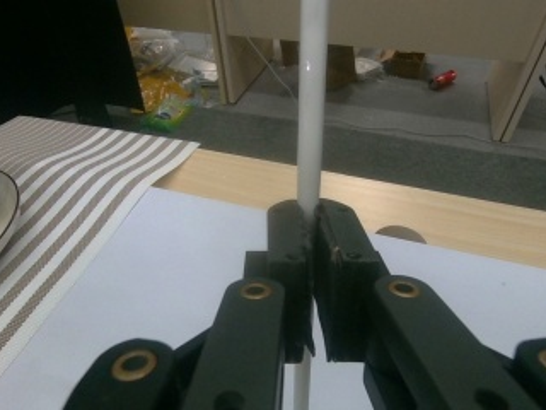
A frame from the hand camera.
The range offset of the spot at pixel (x=84, y=48) beyond the spot at pixel (x=383, y=246) is 1.00 metres.
Relative to the camera, the stick at pixel (x=311, y=110) sits at a depth of 0.08 metres.
Between the spot at pixel (x=545, y=19) and the spot at pixel (x=77, y=272), the one that comes first in depth is the spot at pixel (x=77, y=272).
